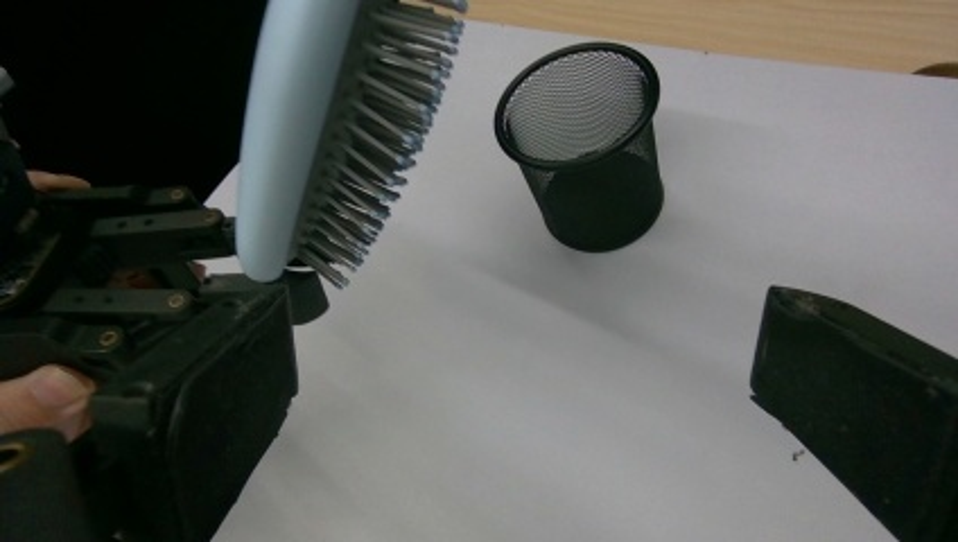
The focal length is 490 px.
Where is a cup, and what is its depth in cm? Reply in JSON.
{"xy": [577, 107], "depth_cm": 31.2}
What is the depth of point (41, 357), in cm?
15.8
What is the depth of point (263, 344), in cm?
7.4
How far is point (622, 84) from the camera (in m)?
0.29
